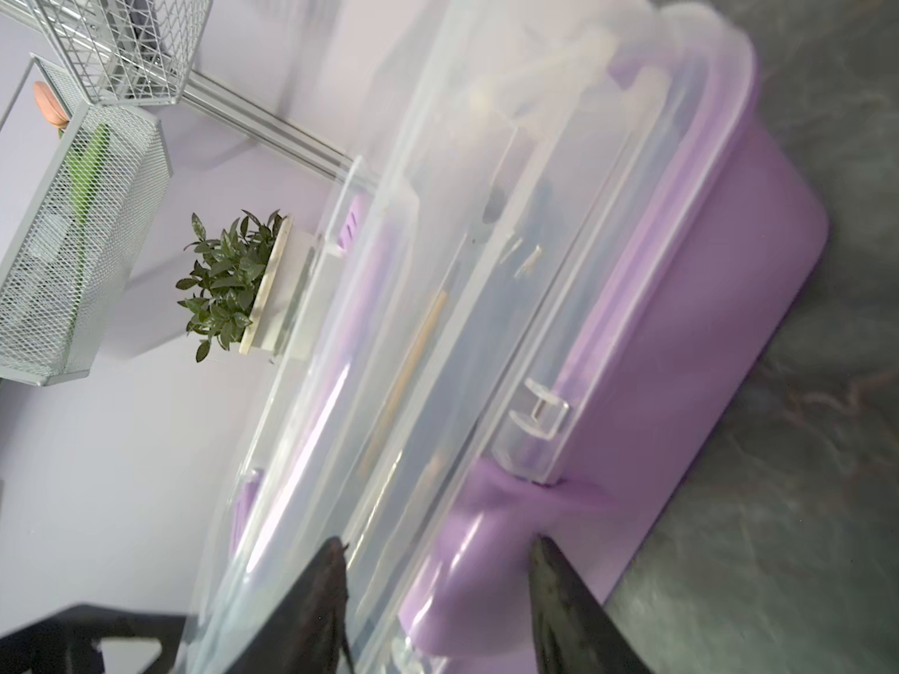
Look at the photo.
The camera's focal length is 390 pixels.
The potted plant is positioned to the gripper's left.
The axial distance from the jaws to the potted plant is 0.32 m.
